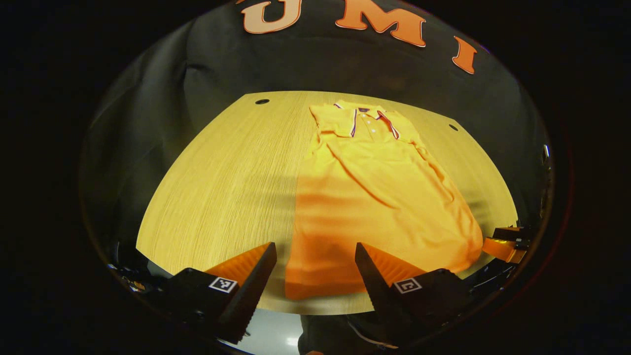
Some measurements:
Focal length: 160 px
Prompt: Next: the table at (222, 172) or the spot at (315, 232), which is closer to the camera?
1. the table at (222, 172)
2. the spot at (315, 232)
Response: 2.

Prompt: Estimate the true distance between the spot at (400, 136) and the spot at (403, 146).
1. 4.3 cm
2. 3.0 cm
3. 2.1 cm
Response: 1.

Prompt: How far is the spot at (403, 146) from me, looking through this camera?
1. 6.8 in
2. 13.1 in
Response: 2.

